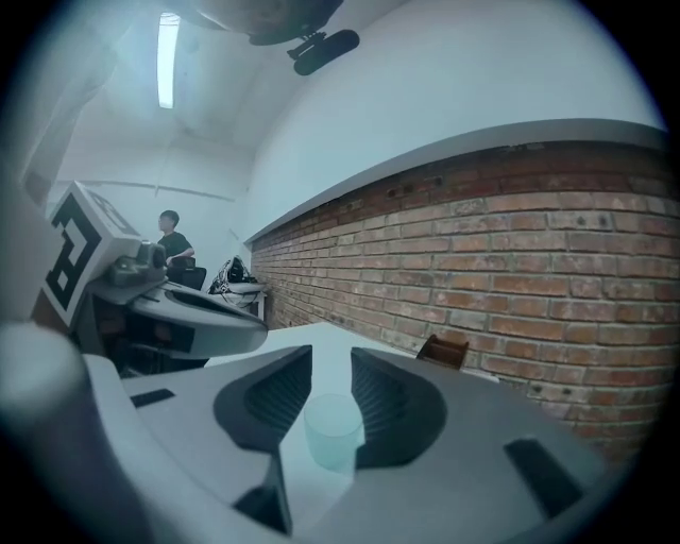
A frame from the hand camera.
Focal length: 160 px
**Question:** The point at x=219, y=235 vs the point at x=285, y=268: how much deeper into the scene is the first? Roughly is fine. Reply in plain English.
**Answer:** The point at x=219, y=235 is more remote from the camera than the point at x=285, y=268 by 28 inches.

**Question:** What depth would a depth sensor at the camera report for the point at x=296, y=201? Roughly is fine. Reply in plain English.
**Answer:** The picture puts the point at x=296, y=201 at a depth of 37 inches.

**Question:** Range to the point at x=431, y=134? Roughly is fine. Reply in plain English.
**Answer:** Measured from the camera, the point at x=431, y=134 is 14 inches away.

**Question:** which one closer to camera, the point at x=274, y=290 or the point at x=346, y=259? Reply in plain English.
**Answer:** Between the point at x=274, y=290 and the point at x=346, y=259, the one that comes first in depth is the point at x=346, y=259.

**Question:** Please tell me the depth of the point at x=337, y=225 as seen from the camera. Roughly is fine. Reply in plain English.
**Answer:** The z-distance from the camera to the point at x=337, y=225 is 34 inches.

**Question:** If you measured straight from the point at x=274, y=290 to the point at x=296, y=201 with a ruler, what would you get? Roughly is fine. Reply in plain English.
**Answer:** The straight-line distance between the point at x=274, y=290 and the point at x=296, y=201 is 34 inches.

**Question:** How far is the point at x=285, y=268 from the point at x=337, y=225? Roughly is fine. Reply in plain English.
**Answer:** The vector from the point at x=285, y=268 to the point at x=337, y=225 has a length of 26 inches.

